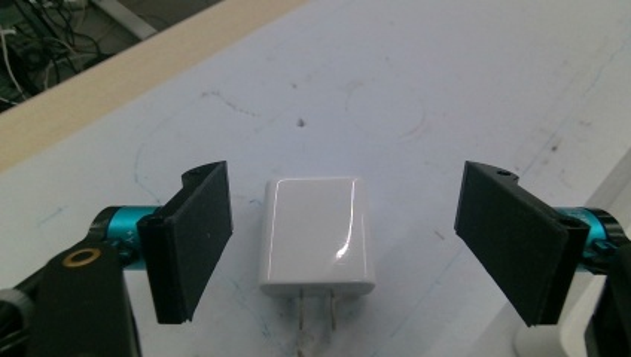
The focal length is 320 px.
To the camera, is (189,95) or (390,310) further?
(189,95)

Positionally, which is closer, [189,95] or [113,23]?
[189,95]

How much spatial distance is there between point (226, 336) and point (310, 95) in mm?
144

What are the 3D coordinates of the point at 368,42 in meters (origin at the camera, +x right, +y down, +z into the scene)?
(0.038, -0.099, 0.234)

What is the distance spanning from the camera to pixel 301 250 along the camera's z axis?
13.0 cm

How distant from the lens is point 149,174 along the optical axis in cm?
17.9

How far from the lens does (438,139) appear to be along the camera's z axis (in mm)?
191

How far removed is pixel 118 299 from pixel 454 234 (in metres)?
0.149

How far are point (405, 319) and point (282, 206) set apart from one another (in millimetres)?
74

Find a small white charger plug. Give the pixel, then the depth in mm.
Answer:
[319,235], 134 mm

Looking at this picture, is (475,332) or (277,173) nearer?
(475,332)

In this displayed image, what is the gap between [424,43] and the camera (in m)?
0.233

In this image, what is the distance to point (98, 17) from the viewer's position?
1291 mm

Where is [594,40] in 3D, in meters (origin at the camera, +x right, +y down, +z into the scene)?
(0.204, -0.101, 0.235)

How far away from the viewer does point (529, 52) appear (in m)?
0.229

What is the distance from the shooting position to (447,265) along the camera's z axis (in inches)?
6.06

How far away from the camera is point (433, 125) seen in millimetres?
196

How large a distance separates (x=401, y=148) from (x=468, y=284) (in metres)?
0.080
